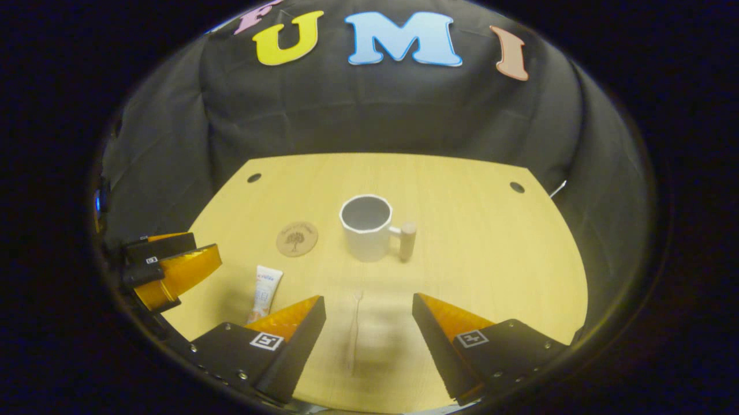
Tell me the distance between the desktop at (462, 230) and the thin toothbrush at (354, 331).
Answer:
Approximately 303 mm
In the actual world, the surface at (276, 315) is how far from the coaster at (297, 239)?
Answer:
Approximately 278 mm
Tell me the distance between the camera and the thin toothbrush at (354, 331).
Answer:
Approximately 229 mm
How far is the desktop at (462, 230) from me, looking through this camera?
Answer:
Approximately 359 mm
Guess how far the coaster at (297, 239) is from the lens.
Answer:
Approximately 364 mm
